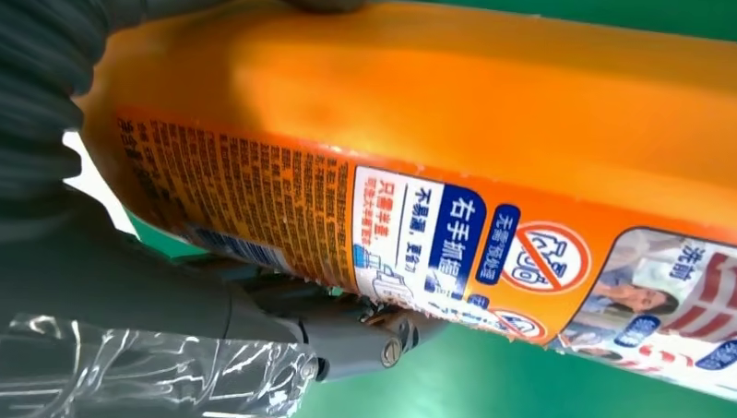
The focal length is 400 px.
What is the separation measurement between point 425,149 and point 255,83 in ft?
0.136

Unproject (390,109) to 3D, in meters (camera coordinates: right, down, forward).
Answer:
(0.005, -0.021, 0.083)

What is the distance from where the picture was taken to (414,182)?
0.275 feet

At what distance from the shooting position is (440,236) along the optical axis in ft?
0.293

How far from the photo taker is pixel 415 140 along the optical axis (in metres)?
0.082

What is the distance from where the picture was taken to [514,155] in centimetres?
7.6

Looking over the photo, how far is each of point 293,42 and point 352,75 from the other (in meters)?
0.017

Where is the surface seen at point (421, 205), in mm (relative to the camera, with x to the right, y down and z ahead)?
(11, -1, 86)

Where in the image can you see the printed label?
(451,243)

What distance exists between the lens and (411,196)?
86 millimetres

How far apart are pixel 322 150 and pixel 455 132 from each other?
2.9 cm

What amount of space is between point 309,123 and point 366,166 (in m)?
0.016

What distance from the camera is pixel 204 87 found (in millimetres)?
93

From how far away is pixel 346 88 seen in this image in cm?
8.5

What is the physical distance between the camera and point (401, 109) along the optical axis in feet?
0.269
